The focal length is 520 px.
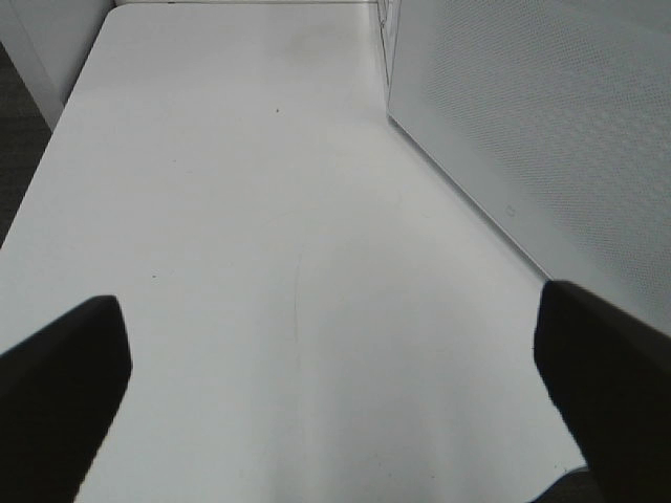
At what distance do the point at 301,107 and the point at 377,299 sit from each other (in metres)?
0.255

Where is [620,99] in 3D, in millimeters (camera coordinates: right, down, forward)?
(163, -74, 298)

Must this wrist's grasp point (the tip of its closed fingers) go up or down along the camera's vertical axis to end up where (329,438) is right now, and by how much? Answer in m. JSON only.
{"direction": "down", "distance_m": 0.111}

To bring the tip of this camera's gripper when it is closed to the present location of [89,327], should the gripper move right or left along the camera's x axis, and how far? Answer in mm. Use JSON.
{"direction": "left", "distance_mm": 49}

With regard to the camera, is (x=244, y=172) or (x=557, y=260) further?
(x=244, y=172)

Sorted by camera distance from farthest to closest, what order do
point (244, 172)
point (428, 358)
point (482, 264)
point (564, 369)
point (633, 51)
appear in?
point (244, 172) → point (482, 264) → point (428, 358) → point (633, 51) → point (564, 369)

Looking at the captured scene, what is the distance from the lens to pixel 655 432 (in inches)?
3.27

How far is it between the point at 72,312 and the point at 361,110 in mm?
493

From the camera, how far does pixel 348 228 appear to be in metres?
0.466

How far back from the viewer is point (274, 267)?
43.9 centimetres

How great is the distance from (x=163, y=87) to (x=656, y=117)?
492 millimetres

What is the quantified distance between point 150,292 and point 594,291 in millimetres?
340

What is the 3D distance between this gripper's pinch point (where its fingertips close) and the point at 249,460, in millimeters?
260

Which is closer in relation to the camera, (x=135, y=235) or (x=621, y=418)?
(x=621, y=418)

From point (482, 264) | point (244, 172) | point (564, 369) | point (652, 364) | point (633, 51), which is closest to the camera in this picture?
point (652, 364)

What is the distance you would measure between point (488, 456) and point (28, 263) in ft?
1.284

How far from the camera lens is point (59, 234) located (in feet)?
1.514

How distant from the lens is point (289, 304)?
417mm

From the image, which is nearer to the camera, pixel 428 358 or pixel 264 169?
pixel 428 358

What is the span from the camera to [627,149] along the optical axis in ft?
1.001

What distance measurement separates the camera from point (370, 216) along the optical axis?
475 millimetres

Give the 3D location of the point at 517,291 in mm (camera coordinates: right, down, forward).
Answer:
(151, 52, 426)

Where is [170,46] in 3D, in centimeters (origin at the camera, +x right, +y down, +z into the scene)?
(-20.1, -22.5, 64.3)

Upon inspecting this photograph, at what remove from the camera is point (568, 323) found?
4.26 inches

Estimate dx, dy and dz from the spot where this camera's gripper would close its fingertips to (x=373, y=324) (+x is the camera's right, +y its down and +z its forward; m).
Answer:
(0.032, 0.044, 0.285)

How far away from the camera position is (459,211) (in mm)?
479

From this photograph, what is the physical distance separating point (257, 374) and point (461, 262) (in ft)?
0.635
